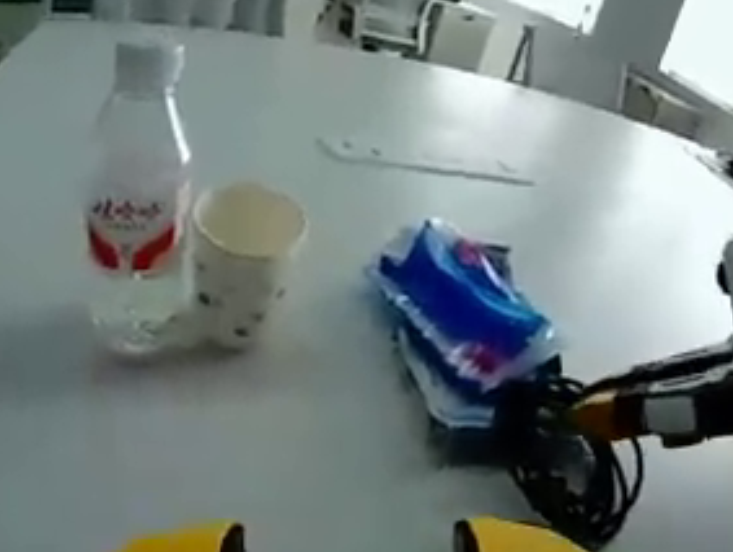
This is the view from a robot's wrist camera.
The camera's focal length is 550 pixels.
1. When you look at this photo, can you tell me which of the two, point x=37, y=68 or point x=338, y=384, is positioned farther away from the camera that took it? Reply in plain English.
I think point x=37, y=68.
2. From the camera, how far is point x=591, y=120? No need to be exact. Reply in plain English.
1239 millimetres.
3. I'd like the distance from the camera to point x=591, y=371. No need to be exact. Reply in plain English.
Close to 403 millimetres.
